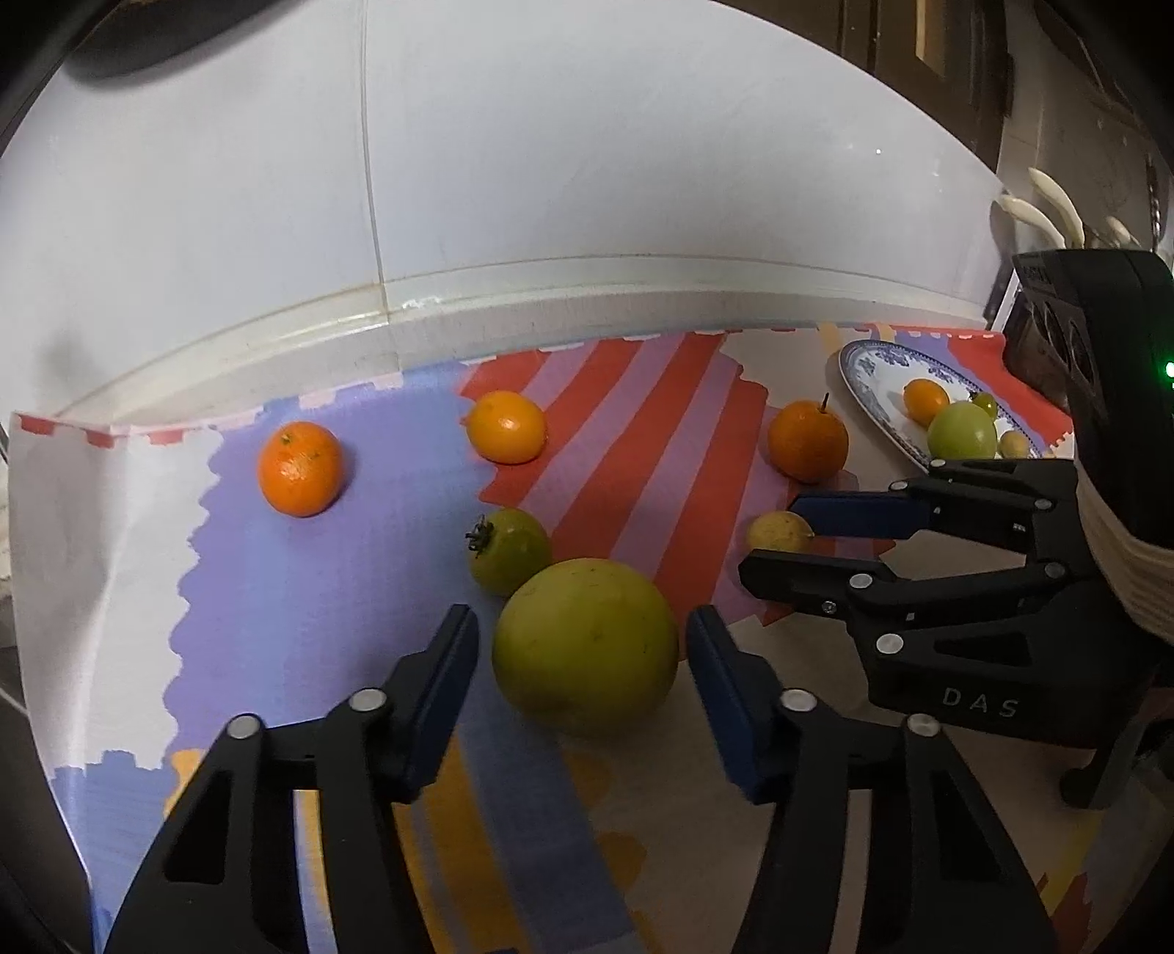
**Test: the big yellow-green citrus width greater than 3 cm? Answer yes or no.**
yes

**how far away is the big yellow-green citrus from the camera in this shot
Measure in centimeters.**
9.5

